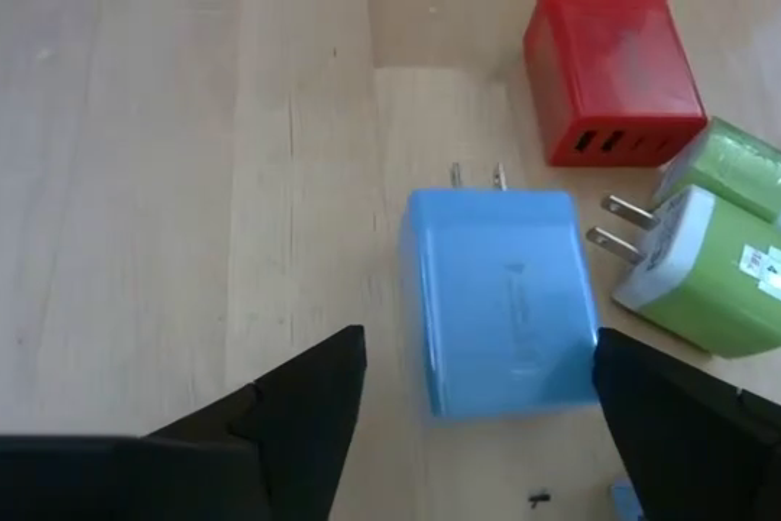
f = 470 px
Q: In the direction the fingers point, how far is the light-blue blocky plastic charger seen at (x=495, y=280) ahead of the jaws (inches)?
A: 0.2
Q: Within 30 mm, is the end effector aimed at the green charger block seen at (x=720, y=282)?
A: nope
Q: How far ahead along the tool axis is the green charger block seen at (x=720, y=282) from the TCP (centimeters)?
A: 1.1
